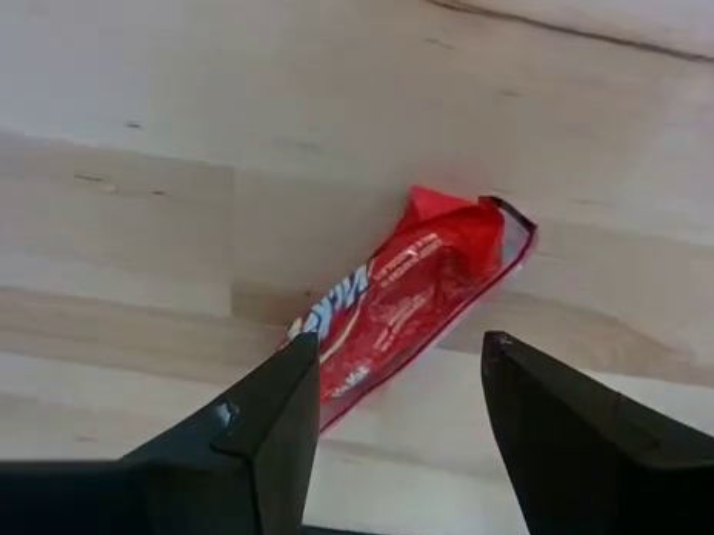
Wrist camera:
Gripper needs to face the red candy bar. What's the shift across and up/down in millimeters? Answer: left by 0; up by 9
